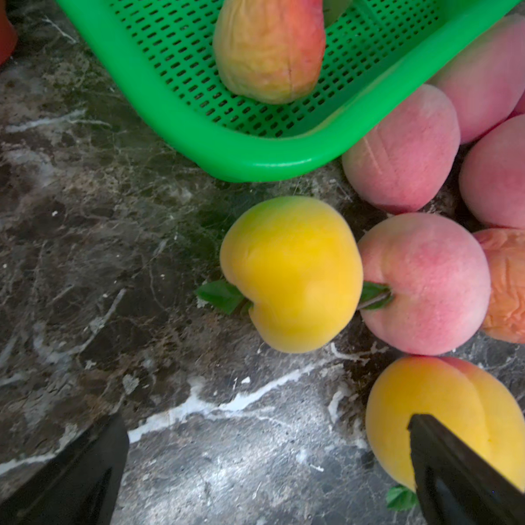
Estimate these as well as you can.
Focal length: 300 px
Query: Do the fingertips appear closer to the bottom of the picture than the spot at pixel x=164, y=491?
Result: Nope.
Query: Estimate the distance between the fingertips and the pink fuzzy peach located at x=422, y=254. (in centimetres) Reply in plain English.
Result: From the fingertips, the distance to the pink fuzzy peach located at x=422, y=254 comes to 11.8 centimetres.
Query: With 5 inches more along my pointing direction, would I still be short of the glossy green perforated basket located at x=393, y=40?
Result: Yep
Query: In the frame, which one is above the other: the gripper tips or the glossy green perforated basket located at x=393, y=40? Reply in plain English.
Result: In the frame, the glossy green perforated basket located at x=393, y=40 is above the gripper tips.
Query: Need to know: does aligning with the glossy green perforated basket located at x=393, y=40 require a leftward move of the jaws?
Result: Nope
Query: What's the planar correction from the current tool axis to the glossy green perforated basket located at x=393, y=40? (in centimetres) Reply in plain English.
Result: The in-plane displacement from the gripper axis to the glossy green perforated basket located at x=393, y=40 amounts to 11.5 centimetres to the right and 13.4 centimetres up.
